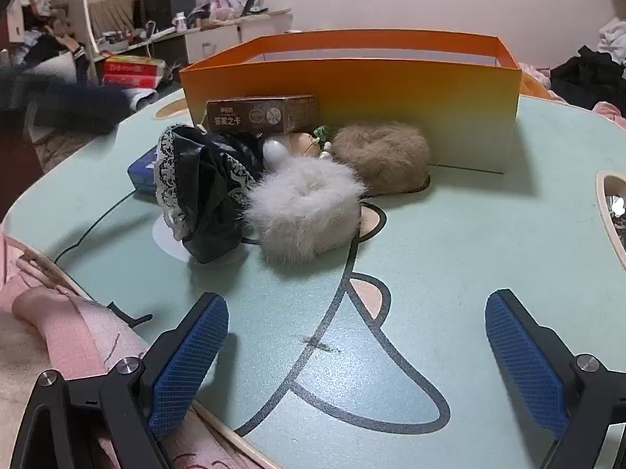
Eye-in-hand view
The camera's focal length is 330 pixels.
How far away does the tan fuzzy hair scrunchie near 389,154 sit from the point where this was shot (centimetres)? Looks like 17.5 cm.
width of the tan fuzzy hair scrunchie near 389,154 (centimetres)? That'd be about 5.0 cm.
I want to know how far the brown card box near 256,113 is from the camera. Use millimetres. 188 mm.
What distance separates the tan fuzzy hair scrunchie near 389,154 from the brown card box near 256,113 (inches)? roughly 3.3 in
